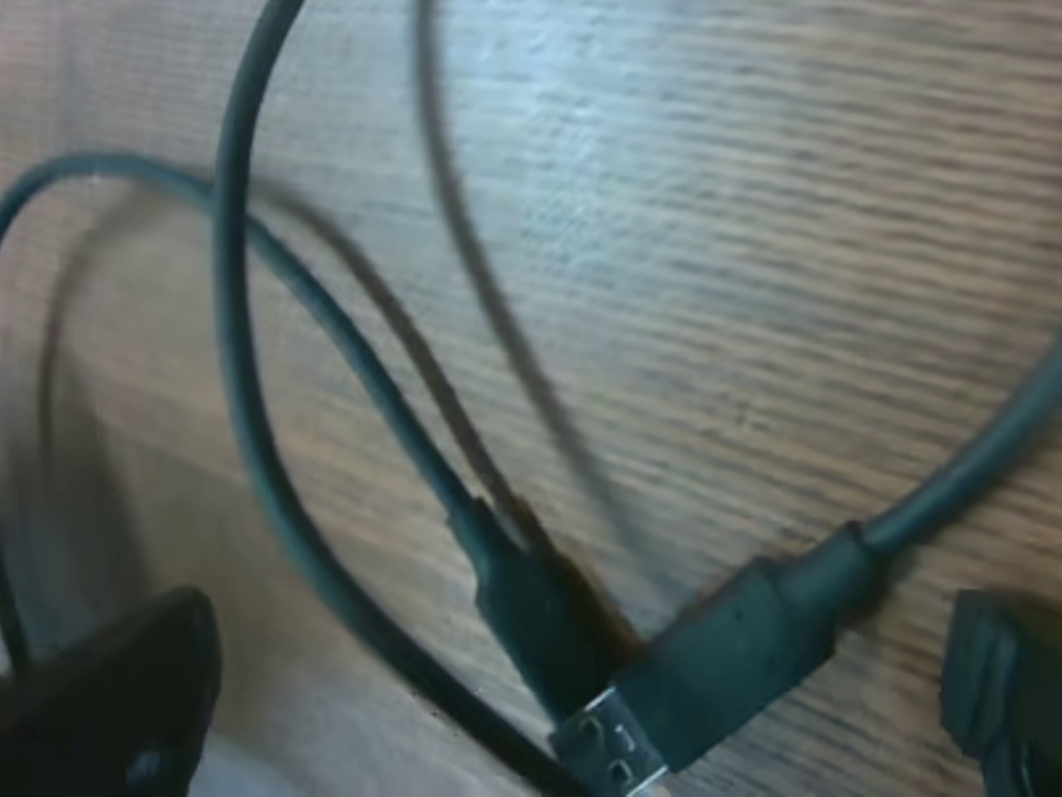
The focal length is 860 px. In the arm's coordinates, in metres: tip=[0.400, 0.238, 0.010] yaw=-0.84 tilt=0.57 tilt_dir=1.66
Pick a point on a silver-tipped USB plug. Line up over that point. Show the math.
Silver-tipped USB plug: pixel (700, 672)
Where the gripper would land: (675, 561)
Gap right in the image ~ 0.006 m
Gap up in the image ~ -0.011 m
Image right, in the arm's axes = (cos(yaw), sin(yaw)) = (cos(-0.84), sin(-0.84)) = (0.667, -0.745)
Image up, in the arm's axes = (-sin(yaw), cos(yaw)) = (0.745, 0.667)
Move = gap right * image right + gap up * image up = 0.006 * (0.667, -0.745) + (-0.011) * (0.745, 0.667) = (-0.004, -0.012) m
Goal = tip + move = (0.400, 0.238) + (-0.004, -0.012) = (0.396, 0.226) m
Distance to move = sqrt((-0.004)**2 + (-0.012)**2) = 0.013 m
Lined up already (within 0.02 m)? 0.013 < 0.02, so yes
